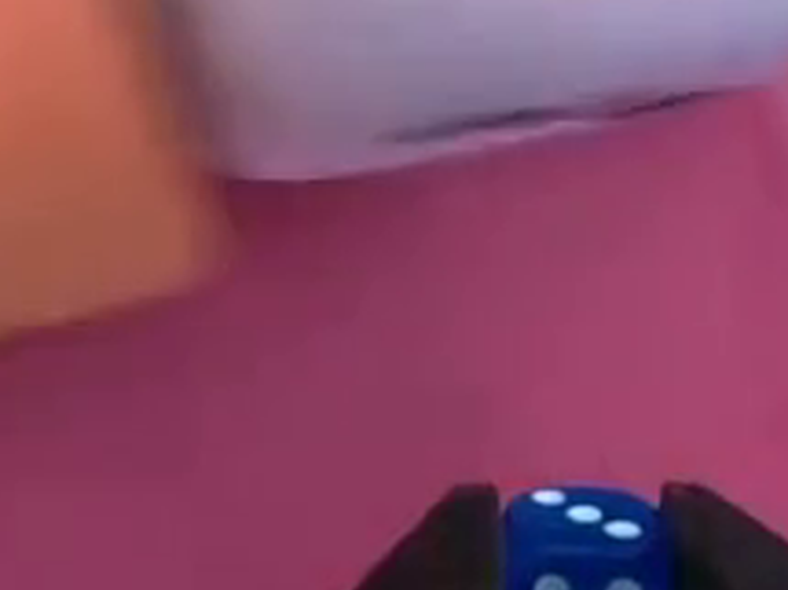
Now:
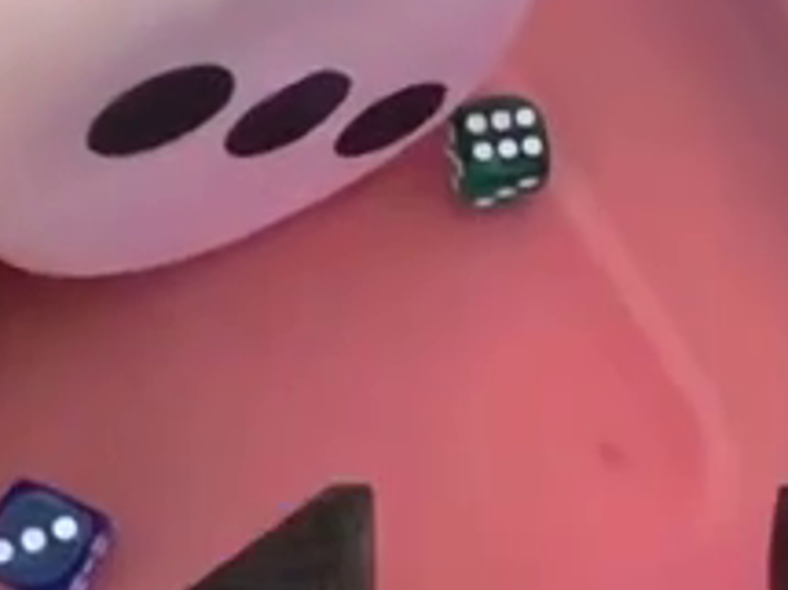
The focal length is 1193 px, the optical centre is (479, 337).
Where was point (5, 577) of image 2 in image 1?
moved
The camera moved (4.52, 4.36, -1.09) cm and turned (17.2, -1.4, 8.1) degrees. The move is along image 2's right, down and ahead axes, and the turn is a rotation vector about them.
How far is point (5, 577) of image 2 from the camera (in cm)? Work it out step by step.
Match in image 1: it moved, so can't triangulate
Depth ≈ 16.0 cm
